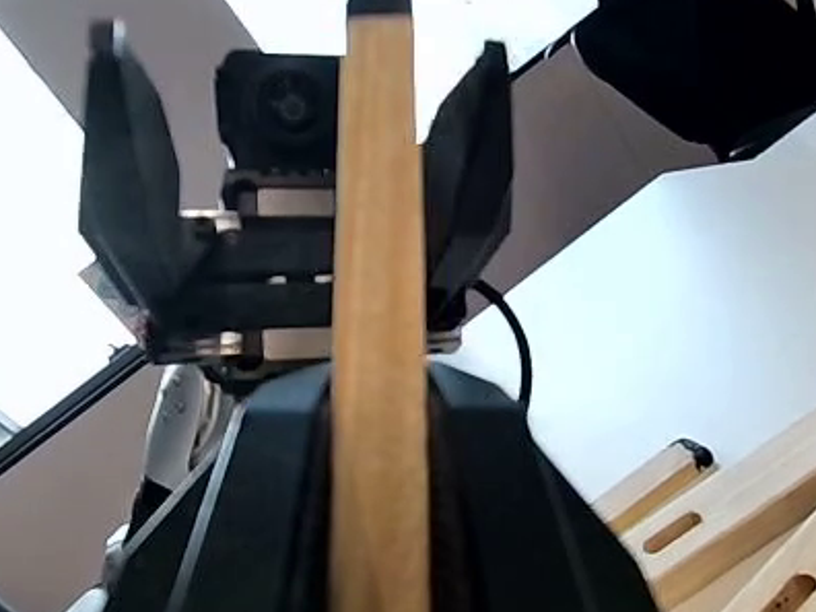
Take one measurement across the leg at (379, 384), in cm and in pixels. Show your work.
Physical size ≈ 1.2 cm
Edges: (330, 384), (425, 384)
Size in pixels = 425 - 330 = 95 px
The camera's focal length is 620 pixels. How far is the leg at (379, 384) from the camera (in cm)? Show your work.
Depth = focal length × physical size / size in pixels = 620 × 1.2 / 95 = 7.8 cm
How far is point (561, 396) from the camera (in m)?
0.528
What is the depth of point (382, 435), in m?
0.077
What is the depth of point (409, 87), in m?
0.098
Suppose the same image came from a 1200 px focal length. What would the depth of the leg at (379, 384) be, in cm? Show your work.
Depth = focal length × physical size / size in pixels = 1200 × 1.2 / 95 = 15.2 cm
